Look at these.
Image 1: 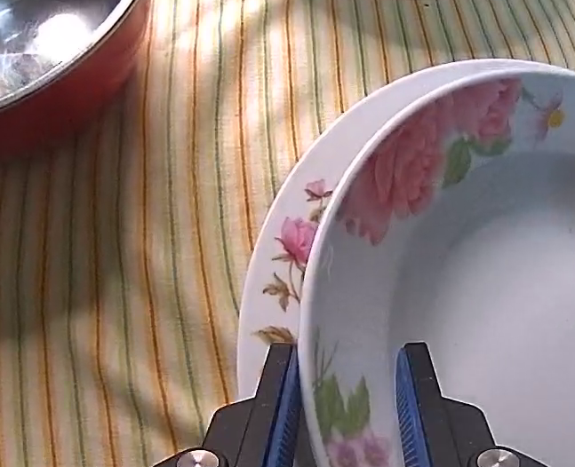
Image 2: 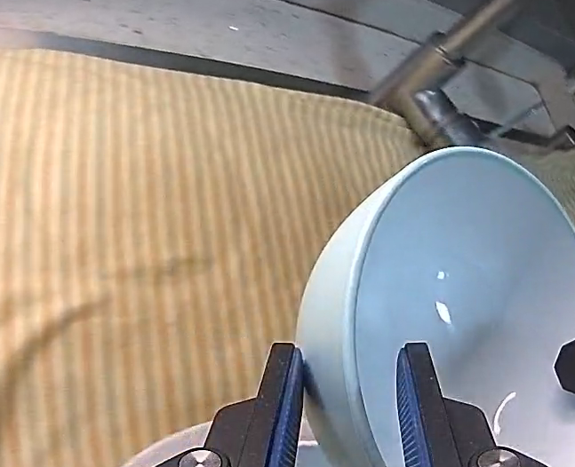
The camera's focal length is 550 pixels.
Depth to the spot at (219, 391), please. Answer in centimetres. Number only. 25.5
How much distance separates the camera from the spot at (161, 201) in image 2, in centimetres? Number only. 28.4
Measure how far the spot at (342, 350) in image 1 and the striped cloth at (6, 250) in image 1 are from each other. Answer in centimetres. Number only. 11.3
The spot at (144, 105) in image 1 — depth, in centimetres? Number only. 18.3
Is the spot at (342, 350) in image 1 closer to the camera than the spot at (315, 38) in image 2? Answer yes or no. Yes
